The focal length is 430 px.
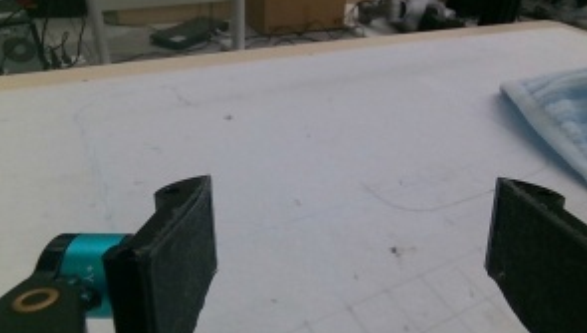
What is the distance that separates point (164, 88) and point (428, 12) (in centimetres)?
235.1

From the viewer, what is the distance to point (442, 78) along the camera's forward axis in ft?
1.291

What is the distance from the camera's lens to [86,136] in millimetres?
276

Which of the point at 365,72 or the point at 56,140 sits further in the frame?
the point at 365,72

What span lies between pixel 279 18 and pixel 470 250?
2.344 metres

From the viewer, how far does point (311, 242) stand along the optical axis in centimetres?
20.9

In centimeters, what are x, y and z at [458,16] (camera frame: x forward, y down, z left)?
(267.5, -92.5, -102.8)

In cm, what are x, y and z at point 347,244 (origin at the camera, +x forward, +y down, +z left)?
(21.0, 3.8, -2.6)

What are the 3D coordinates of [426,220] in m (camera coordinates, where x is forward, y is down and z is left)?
(0.228, 0.029, -0.072)

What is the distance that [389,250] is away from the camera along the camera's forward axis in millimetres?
208

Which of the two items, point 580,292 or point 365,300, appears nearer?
point 580,292

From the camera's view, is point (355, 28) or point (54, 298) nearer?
point (54, 298)

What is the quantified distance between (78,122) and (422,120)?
240 mm

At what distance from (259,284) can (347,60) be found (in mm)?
282

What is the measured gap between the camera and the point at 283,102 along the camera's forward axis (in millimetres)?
332

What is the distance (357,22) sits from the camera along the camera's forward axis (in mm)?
2594

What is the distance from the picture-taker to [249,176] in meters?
0.251

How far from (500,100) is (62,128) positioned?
33.5 centimetres

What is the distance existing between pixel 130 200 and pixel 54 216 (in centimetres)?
3.5

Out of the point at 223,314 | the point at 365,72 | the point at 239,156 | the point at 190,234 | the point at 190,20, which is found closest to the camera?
the point at 190,234

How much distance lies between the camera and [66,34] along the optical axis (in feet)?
6.794

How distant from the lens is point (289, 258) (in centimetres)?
20.0

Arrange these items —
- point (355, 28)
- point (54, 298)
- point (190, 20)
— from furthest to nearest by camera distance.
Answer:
point (355, 28), point (190, 20), point (54, 298)
